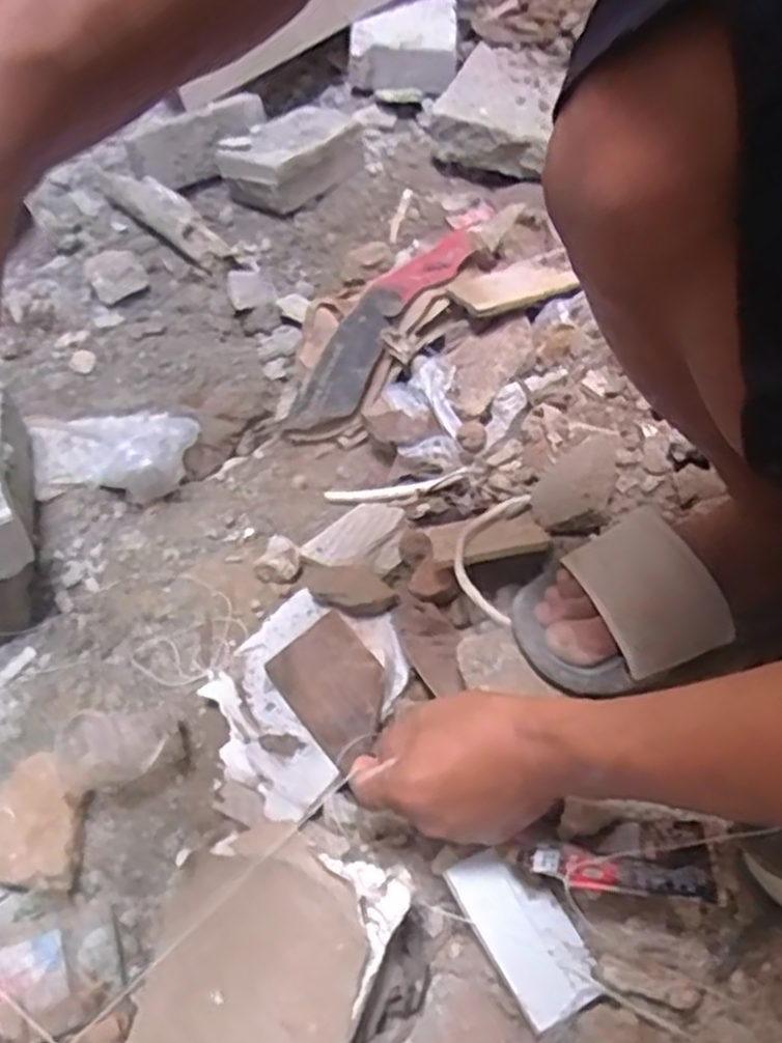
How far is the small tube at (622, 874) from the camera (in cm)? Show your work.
Edge pixels: (528, 859), (716, 891)
Actual span ≈ 9.7 cm
Span in the image = √((716 - 528)² + (891 - 859)²) = 191 px
Focal length ≈ 800 px
Depth = focal length × actual span / span in the image = 800 × 9.7 / 191 = 40.6 cm
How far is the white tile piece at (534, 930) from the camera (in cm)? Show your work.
Edge pixels: (477, 853), (575, 1014)
Actual span ≈ 10.1 cm
Span in the image = √((575 - 477)² + (1014 - 853)²) = 188 px
Depth = focal length × actual span / span in the image = 800 × 10.1 / 188 = 43.0 cm
